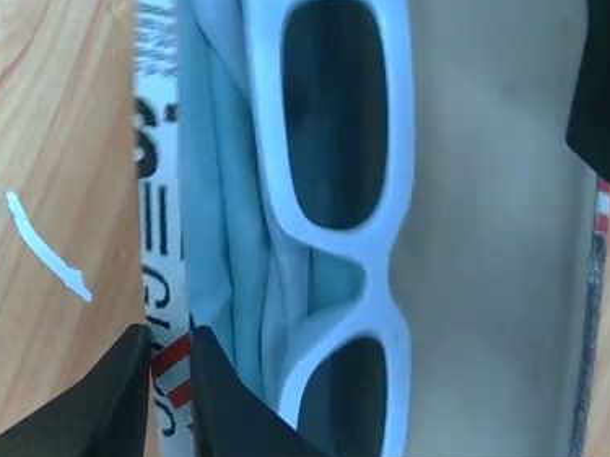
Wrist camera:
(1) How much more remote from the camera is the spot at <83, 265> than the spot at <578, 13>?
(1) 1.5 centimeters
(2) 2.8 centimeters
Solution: (2) 2.8 centimeters
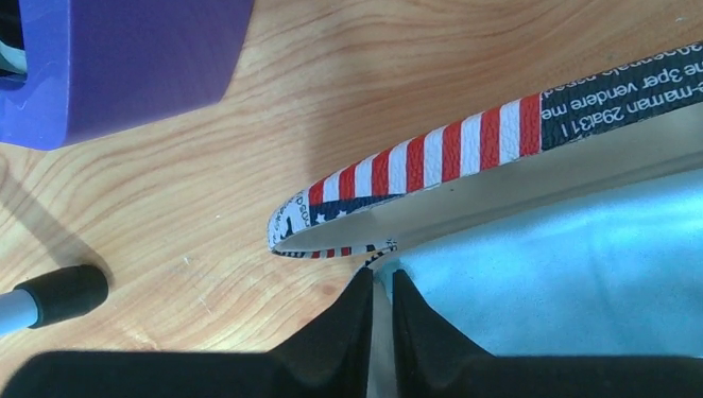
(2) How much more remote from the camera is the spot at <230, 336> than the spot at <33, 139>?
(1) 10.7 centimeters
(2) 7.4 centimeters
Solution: (1) 10.7 centimeters
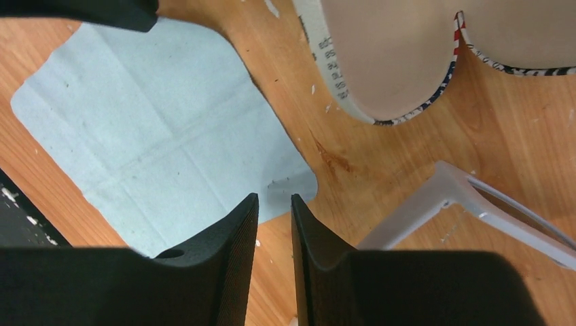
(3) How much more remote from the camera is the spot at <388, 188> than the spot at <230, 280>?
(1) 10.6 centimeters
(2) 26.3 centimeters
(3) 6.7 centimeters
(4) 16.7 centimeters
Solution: (3) 6.7 centimeters
